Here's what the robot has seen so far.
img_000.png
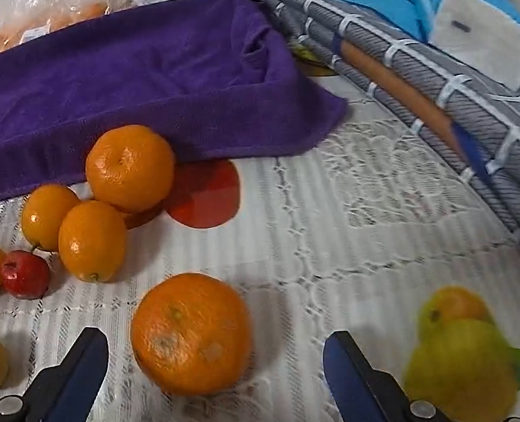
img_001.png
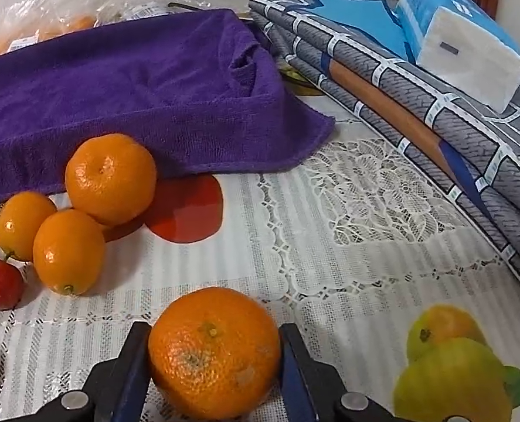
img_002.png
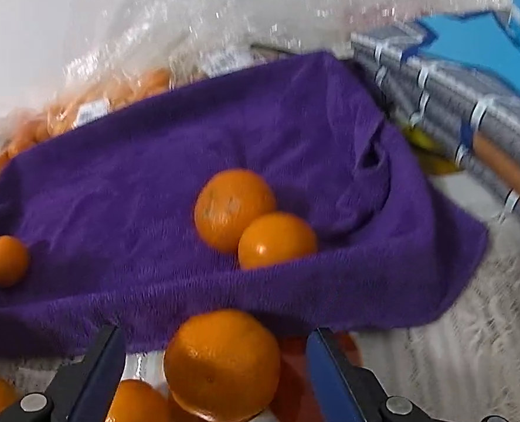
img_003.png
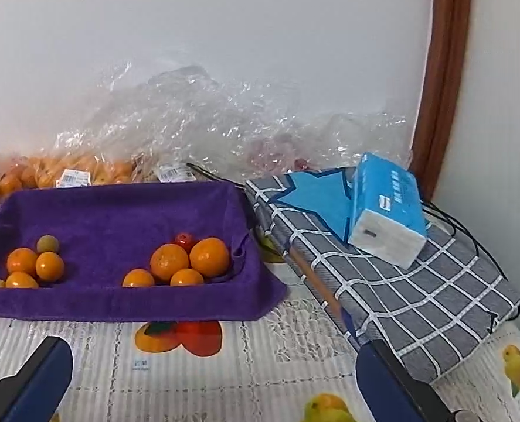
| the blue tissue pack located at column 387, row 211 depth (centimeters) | 39.7 |
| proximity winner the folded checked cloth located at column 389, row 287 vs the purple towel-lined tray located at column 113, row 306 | purple towel-lined tray |
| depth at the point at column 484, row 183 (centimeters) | 56.8 |
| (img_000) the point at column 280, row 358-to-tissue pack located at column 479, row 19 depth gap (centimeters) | 7.3 |
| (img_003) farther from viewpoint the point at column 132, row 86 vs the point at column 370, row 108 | point at column 370, row 108 |
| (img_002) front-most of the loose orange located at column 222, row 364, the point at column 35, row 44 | loose orange located at column 222, row 364 |
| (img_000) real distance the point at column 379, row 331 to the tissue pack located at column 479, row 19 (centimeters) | 22.8 |
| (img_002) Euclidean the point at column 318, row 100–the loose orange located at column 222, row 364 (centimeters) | 19.7 |
